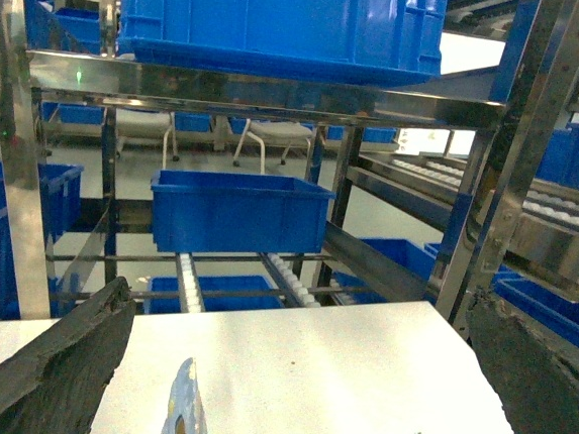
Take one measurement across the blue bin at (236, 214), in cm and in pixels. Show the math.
Physical span ≈ 45.7 cm
Edges: (152, 210), (326, 219)
Apparent span = √((326 − 152)² + (219 − 210)²) = 174 px
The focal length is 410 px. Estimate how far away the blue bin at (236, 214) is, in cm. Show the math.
Distance from the camera = focal length × physical span ÷ apparent span = 410 × 45.7 ÷ 174 = 107.7 cm
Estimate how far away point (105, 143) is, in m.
1.187
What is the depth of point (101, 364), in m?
0.085
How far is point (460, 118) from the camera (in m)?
0.576
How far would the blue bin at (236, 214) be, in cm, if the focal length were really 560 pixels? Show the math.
Distance from the camera = focal length × physical span ÷ apparent span = 560 × 45.7 ÷ 174 = 147.1 cm
